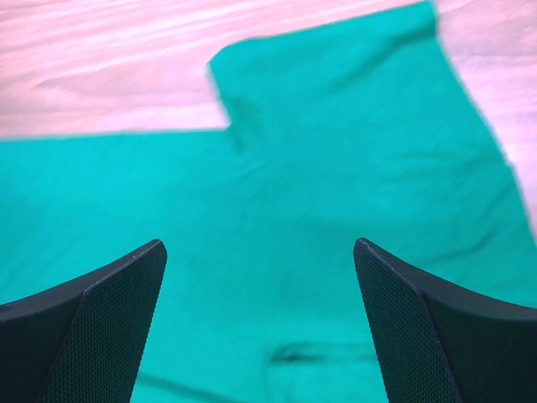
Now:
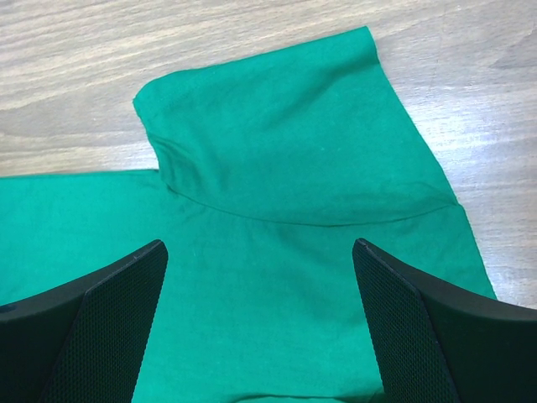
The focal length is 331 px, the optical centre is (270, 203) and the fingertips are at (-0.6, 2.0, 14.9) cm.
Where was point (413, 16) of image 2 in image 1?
out of view
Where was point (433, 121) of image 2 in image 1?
[486, 87]
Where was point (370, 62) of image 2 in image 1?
[430, 33]
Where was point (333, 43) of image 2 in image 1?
[398, 15]
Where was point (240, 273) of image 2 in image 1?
[296, 225]
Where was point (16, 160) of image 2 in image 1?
[87, 119]
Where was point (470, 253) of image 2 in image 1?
[516, 208]
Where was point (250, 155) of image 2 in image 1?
[314, 115]
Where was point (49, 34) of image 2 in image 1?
[131, 5]
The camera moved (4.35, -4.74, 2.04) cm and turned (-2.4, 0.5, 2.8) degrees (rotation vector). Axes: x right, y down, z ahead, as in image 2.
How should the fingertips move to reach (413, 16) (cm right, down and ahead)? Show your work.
Match in image 1: out of view, so can't triangulate
Depth ≈ 20.8 cm
Right of the camera ≈ 9.1 cm
Down from the camera ≈ -11.9 cm
From the fingertips = (right, down, depth) − fingertips = (9.1, -11.9, 20.8) − (-0.6, 2.0, 14.9) = (9.7, -13.9, 5.9) cm
Would the fingertips close on that exact spot? no
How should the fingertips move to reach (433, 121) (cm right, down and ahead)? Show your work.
Match in image 1: (486, 87)
Lens distortion: small
Corrected for the turn = (486, 87) rotated by (2.4, -0.5, -2.8) degrees = (479, 61)
Shift in y = 61 − 121 = -60 px
Pixels from centre = 61 − 203 = -142 px
Depth = (focal length × move down − pixels from centre × move ahead) ÷ shift = (331 × (-4.74) − (-142) × 2.04) ÷ (-60) = (-1568.94 − (-289.68)) ÷ (-60) = -1279.26 ÷ (-60) = 21.3 cm
Right of the camera = (x − centre x) × depth ÷ focal length = (433 − 270) × 21.3 ÷ 331 = 10.5 cm
Down from the camera = (y − centre y) × depth ÷ focal length = (121 − 203) × 21.3 ÷ 331 = -5.3 cm
From the fingertips = (right, down, depth) − fingertips = (10.5, -5.3, 21.3) − (-0.6, 2.0, 14.9) = (11.1, -7.3, 6.4) cm
Would the fingertips close on that exact spot? no
